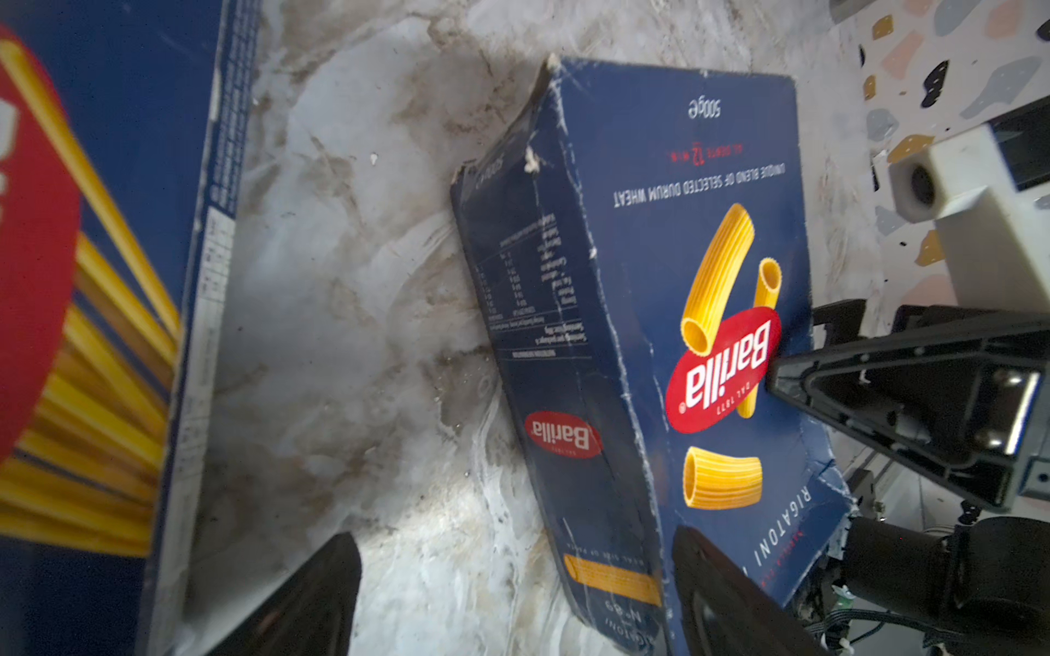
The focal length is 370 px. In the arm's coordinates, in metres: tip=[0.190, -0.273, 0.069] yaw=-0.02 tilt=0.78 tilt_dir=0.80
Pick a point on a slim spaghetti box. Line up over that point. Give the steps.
Slim spaghetti box: at (126, 80)
Going straight down, the gripper lands at: (438, 491)
Error right in the image ~ -0.081 m
Error up in the image ~ 0.099 m
Image right, in the arm's axes = (cos(yaw), sin(yaw)) = (cos(-0.02), sin(-0.02)) = (1.000, -0.020)
Image up, in the arm's axes = (-sin(yaw), cos(yaw)) = (0.020, 1.000)
Move = error right * image right + error up * image up = -0.081 * (1.000, -0.020) + 0.099 * (0.020, 1.000) = (-0.079, 0.101) m
New position = tip + move = (0.190, -0.273) + (-0.079, 0.101) = (0.111, -0.172) m
Distance to move = sqrt((-0.079)**2 + 0.101**2) = 0.128 m
Already lined up (within 0.02 m)? 0.128 >= 0.02, so no
